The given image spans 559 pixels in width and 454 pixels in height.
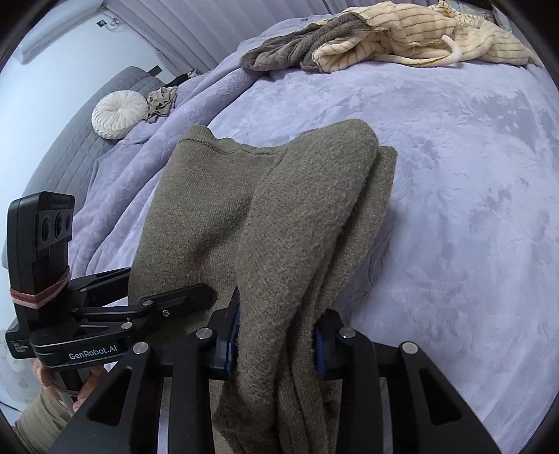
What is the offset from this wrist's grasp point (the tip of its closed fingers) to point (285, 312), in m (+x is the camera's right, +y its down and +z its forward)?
(0.004, -0.006, -0.043)

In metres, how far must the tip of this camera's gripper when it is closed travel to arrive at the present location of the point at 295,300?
0.042

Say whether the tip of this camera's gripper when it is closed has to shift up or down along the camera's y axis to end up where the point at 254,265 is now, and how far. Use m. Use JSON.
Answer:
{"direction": "up", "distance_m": 0.023}

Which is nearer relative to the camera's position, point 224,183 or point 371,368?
point 371,368

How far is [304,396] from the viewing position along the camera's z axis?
0.261 ft

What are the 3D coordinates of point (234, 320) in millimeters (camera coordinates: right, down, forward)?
(-18, 37, 93)

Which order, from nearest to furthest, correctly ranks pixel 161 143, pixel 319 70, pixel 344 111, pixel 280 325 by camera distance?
pixel 280 325 → pixel 344 111 → pixel 319 70 → pixel 161 143

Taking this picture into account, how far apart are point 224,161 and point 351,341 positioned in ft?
0.632

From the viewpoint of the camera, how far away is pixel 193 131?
19.8 centimetres

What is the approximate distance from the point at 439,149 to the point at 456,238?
9.3 cm

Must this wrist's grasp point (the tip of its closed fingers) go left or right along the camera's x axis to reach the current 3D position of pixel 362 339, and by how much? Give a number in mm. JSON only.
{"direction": "right", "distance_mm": 34}

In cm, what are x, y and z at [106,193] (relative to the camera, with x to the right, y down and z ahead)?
(-62.0, -16.6, 60.5)

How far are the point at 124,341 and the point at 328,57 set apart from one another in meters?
0.471

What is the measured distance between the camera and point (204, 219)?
0.557 ft

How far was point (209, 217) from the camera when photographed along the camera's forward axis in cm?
17.1

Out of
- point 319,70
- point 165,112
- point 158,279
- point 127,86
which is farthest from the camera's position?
point 127,86

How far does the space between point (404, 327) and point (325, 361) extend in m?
0.092

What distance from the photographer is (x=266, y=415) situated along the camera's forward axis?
0.243ft

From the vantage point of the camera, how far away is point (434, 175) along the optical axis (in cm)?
14.9

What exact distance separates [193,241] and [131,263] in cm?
29.4

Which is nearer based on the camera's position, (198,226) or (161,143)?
(198,226)

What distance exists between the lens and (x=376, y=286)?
0.486 ft

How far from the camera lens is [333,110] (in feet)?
0.794

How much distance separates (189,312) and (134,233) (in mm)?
366

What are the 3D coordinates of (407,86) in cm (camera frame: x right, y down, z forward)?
(17.5, -19.9, 18.6)

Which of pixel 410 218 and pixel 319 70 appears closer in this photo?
pixel 410 218

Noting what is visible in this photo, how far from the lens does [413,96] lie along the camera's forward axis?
0.179 m
